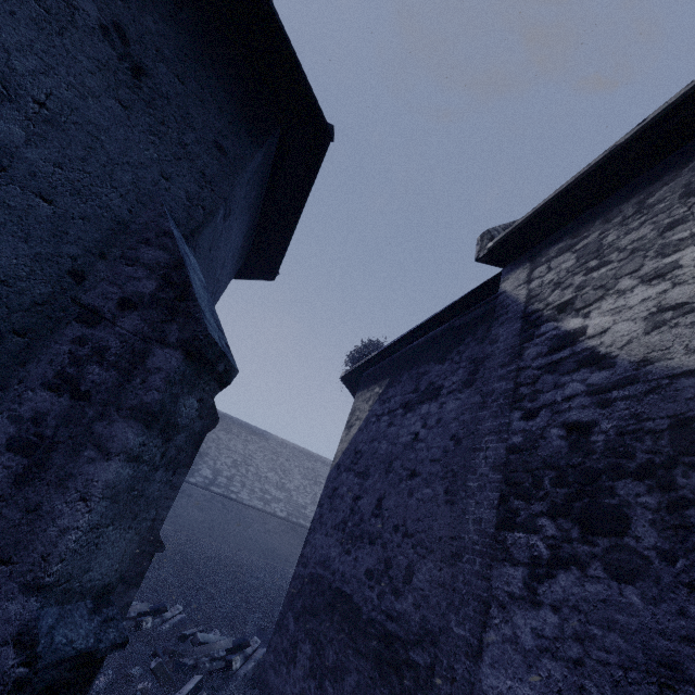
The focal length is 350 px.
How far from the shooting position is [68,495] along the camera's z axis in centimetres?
200

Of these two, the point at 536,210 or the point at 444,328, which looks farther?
the point at 444,328

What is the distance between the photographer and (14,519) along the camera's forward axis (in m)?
1.95

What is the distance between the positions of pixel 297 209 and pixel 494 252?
9.94 ft

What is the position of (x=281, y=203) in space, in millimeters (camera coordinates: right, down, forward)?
(-1056, -2313, 5586)

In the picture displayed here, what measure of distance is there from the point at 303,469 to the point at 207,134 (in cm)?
3102

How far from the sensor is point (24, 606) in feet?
5.76

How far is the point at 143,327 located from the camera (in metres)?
2.53

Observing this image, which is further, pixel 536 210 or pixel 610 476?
pixel 536 210

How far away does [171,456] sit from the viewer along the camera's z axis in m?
2.56

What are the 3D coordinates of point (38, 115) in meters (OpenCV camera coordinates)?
(-2.18, -1.64, 2.45)

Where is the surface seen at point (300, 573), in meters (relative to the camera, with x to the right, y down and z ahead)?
(-1.02, 4.91, 7.54)

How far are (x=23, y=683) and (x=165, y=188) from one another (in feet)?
11.4

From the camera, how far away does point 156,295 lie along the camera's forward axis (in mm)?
2654

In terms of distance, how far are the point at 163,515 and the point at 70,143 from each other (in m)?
4.64

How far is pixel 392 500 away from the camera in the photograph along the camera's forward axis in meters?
5.68

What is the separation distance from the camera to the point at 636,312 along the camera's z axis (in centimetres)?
265

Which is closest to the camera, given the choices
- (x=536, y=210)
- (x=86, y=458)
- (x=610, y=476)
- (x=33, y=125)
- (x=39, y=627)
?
(x=39, y=627)

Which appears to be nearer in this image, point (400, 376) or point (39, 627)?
point (39, 627)

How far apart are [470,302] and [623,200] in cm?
277

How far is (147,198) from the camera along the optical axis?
3.10m

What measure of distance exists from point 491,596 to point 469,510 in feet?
2.30

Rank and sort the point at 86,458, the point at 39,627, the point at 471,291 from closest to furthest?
the point at 39,627 < the point at 86,458 < the point at 471,291
